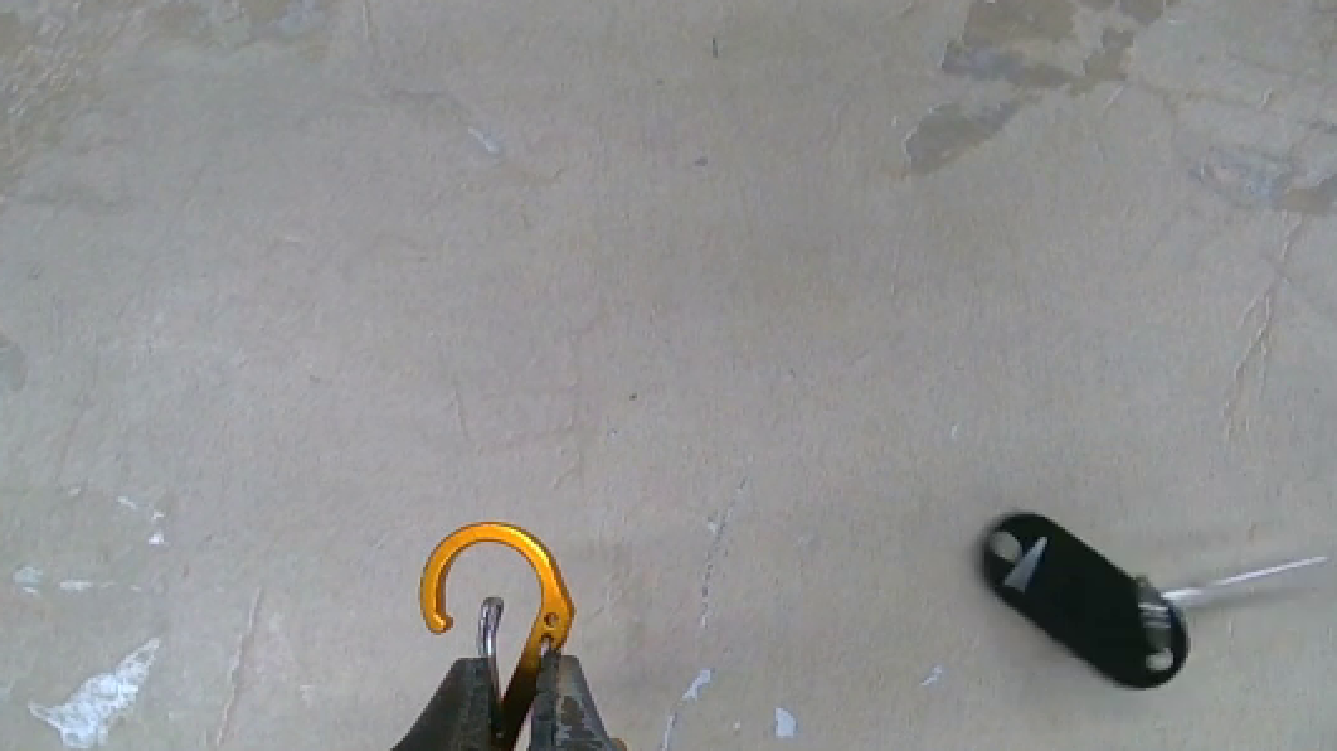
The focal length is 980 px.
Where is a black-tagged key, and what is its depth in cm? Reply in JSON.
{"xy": [1083, 598], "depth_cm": 22.8}
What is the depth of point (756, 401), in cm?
23.5
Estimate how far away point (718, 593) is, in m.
0.23
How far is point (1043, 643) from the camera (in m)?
0.23
